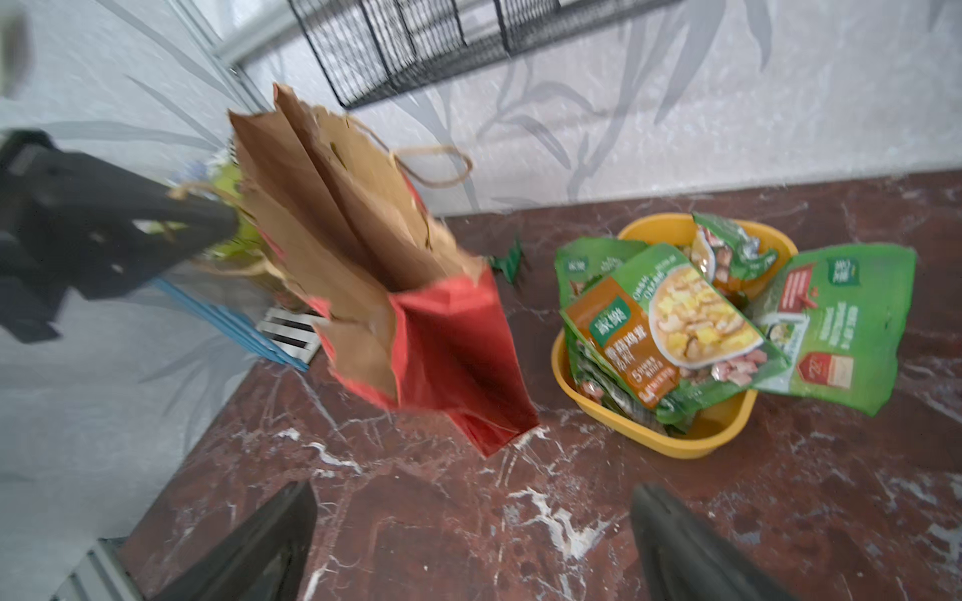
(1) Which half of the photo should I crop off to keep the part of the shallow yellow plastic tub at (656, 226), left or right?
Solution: left
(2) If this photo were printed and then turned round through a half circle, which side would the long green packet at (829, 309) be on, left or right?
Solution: left
